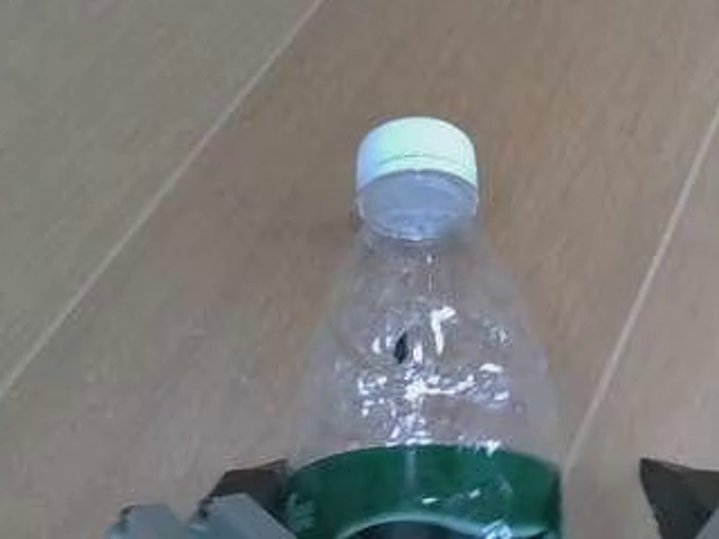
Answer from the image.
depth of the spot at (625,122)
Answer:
28.8 centimetres.
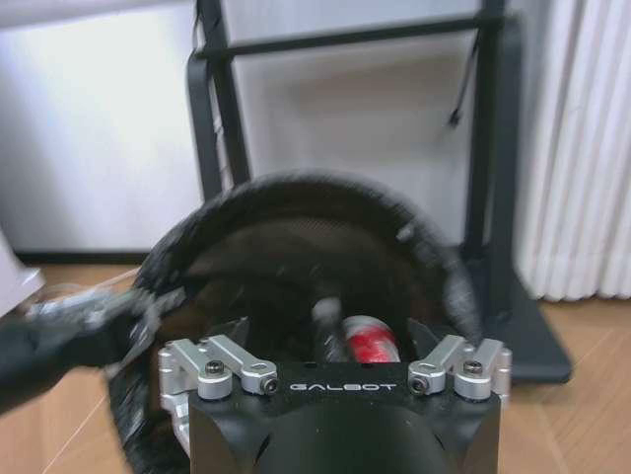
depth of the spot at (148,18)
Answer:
89.6 centimetres.
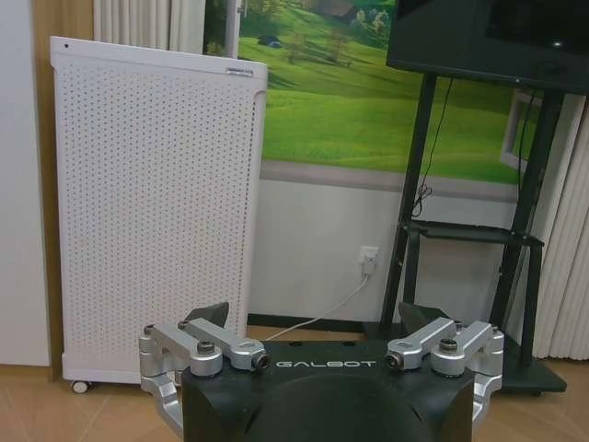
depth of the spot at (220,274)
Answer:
108.6 centimetres.
